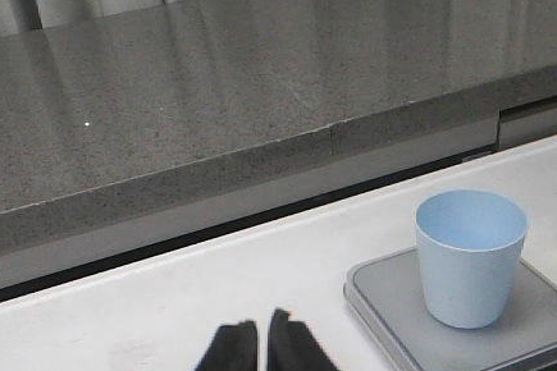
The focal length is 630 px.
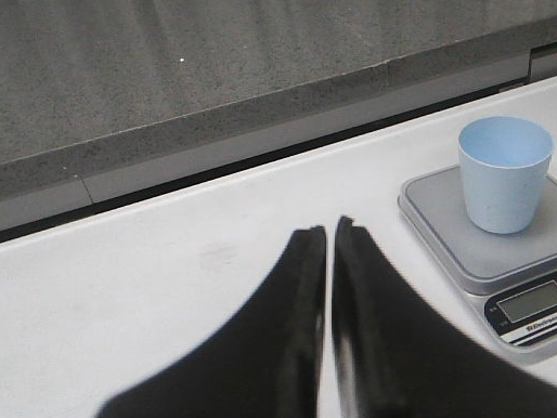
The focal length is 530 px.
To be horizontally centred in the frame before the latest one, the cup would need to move left.
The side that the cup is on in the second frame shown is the right.
